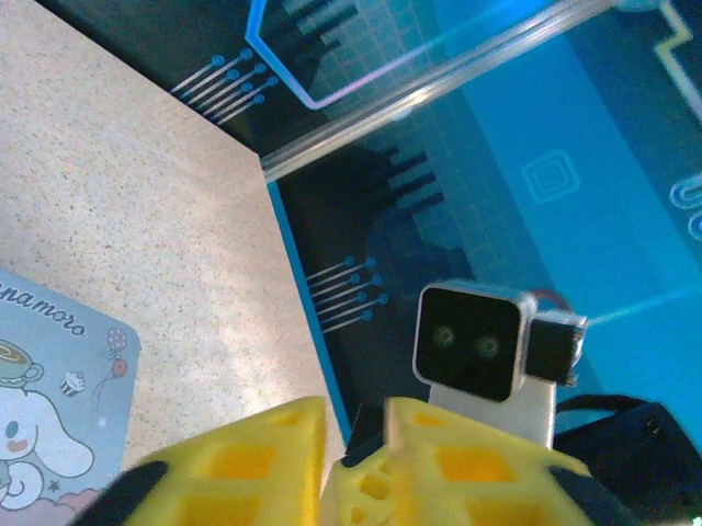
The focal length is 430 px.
**Compute the depth of the spot at (293, 367) in camera coordinates.
1) 34 centimeters
2) 65 centimeters**
2

**Based on this photo, what's the distance between the spot at (398, 379) and the spot at (591, 432)?
1) 26 centimeters
2) 12 centimeters
3) 56 centimeters
4) 6 centimeters**
3

**Estimate the camera's range to the spot at (541, 258).
1) 128 centimeters
2) 71 centimeters**
2

**How much extra depth does the spot at (564, 50) have over the spot at (25, 475)?
1) 53 centimeters
2) 95 centimeters**
1

**Would you say the spot at (380, 87) is behind the spot at (591, 432), depth-wise, from the camera's view?
1) Yes
2) No**
1

**Along the viewing direction, how far away is the spot at (398, 379)?
1) 76 centimeters
2) 130 centimeters**
1

